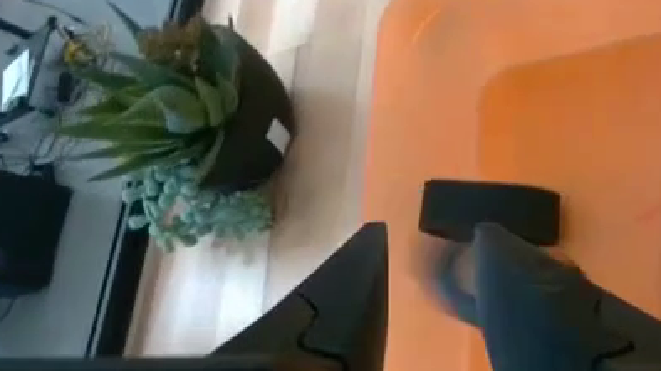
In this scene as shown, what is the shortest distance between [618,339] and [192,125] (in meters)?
0.23

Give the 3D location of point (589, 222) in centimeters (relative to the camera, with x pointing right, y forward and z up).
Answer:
(10.0, 20.2, -1.4)

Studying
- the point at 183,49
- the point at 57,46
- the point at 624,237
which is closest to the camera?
the point at 624,237

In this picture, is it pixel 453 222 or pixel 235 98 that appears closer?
pixel 453 222

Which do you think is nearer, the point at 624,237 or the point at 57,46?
the point at 624,237

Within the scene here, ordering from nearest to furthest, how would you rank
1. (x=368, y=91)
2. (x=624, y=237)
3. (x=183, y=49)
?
(x=624, y=237), (x=183, y=49), (x=368, y=91)

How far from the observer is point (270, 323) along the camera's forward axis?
0.07m

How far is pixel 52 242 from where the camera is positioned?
246.5cm

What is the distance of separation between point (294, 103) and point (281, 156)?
4.0 centimetres

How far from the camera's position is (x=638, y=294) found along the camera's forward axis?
7.27 inches

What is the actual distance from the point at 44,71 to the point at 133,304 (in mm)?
2971

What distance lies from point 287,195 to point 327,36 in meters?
0.10

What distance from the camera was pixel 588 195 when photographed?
205 mm

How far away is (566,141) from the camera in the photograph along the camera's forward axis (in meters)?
0.22

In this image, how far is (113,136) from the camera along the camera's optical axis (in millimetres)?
252

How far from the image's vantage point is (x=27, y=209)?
241.5 cm

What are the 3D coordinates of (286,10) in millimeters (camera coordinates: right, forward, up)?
(-31, 378, 122)

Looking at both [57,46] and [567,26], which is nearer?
[567,26]

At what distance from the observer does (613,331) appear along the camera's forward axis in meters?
0.06

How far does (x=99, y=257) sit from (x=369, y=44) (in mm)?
2139

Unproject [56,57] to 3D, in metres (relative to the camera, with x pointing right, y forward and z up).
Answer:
(-1.441, 2.963, 0.678)

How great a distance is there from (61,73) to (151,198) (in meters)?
3.00

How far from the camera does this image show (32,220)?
2.42 meters
